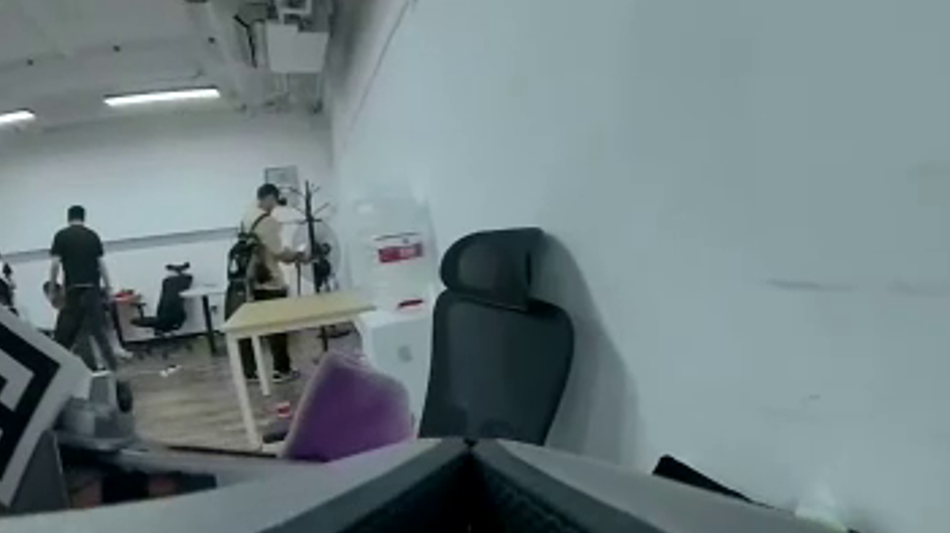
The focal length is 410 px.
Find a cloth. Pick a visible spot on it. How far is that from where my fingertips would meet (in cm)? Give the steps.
Where the fingertips would meet: at (451, 436), depth ~ 10.7 cm
Cloth: at (342, 409), depth ~ 19.3 cm
Forward = object depth - fingertip depth = 19.3 - 10.7 = 8.6 cm
Right of the fingertips ~ -6.0 cm
Down from the fingertips ~ 3.1 cm
Straight-line distance = sqrt(forward**2 + right**2 + down**2) = sqrt(8.6**2 + (-6.0)**2 + 3.1**2) = 10.9 cm
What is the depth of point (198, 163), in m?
4.302
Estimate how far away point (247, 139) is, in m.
4.532
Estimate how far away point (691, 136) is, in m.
0.519
